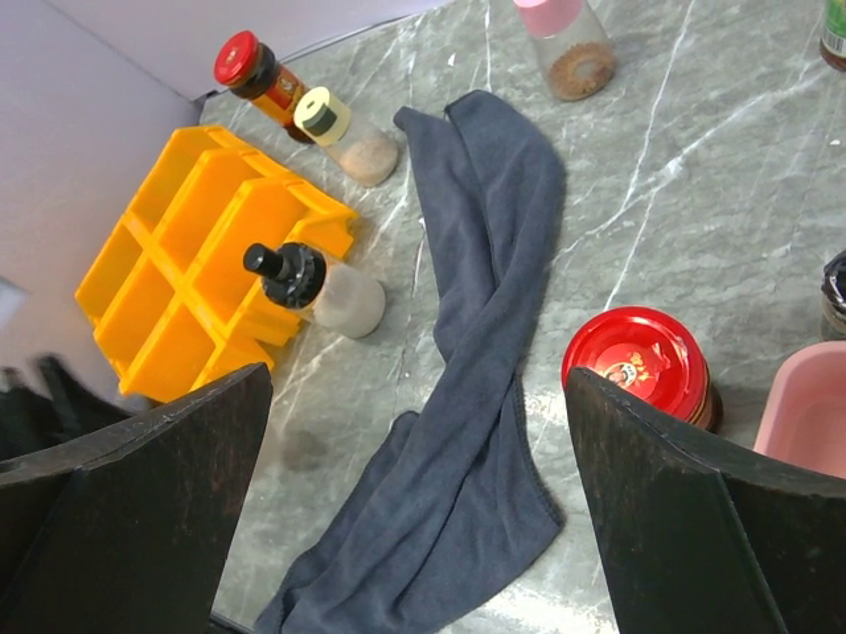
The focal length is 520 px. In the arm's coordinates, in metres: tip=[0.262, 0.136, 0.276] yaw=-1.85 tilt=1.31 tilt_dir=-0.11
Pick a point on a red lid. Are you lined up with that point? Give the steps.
Red lid: pixel (636, 346)
Going straight down, the gripper lands at: (638, 461)
Error right in the picture ≈ 0.036 m
Error up in the picture ≈ 0.039 m
Picture right, in the arm's axes = (cos(yaw), sin(yaw)) = (cos(-1.85), sin(-1.85)) = (-0.276, -0.961)
Picture up, in the arm's axes = (-sin(yaw), cos(yaw)) = (0.961, -0.276)
Move = error right × picture right + error up × picture up = 0.036 × (-0.276, -0.961) + 0.039 × (0.961, -0.276) = (0.028, -0.045) m
New position = tip + move = (0.262, 0.136) + (0.028, -0.045) = (0.290, 0.091) m
Distance to move = √(0.028² + (-0.045)²) = 0.053 m
Lined up (within 0.02 m)? 0.053 ≥ 0.02, so no
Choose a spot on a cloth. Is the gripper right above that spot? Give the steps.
Cloth: pixel (451, 514)
Going straight down, the gripper lands at: (638, 461)
Error right in the picture ≈ -0.143 m
Error up in the picture ≈ -0.034 m
Picture right, in the arm's axes = (cos(yaw), sin(yaw)) = (cos(-1.85), sin(-1.85)) = (-0.276, -0.961)
Picture up, in the arm's axes = (-sin(yaw), cos(yaw)) = (0.961, -0.276)
Move = error right × picture right + error up × picture up = -0.143 × (-0.276, -0.961) + (-0.034) × (0.961, -0.276) = (0.007, 0.147) m
New position = tip + move = (0.262, 0.136) + (0.007, 0.147) = (0.269, 0.283) m
Distance to move = √(0.007² + 0.147²) = 0.147 m
Lined up (within 0.02 m)? 0.147 ≥ 0.02, so no
